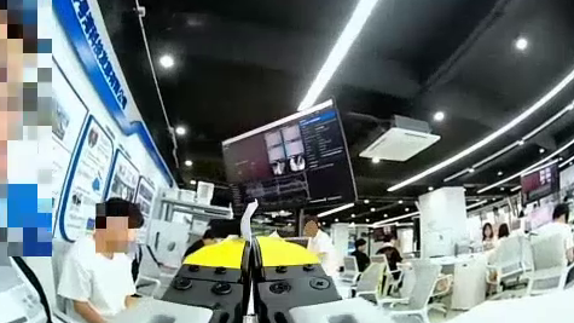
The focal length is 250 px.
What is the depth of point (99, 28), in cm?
177.6
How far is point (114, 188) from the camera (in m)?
2.52
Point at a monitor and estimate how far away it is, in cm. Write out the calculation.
Pixel: (289, 162)
Endpoints: (277, 122), (297, 206)
Span in pixels = sqrt((297 - 277)**2 + (206 - 122)**2) = 86 px
Real span ~ 33.7 cm
Depth = focal length * real span / span in pixels = 250 * 33.7 / 86 = 98.0 cm
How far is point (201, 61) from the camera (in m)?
2.84
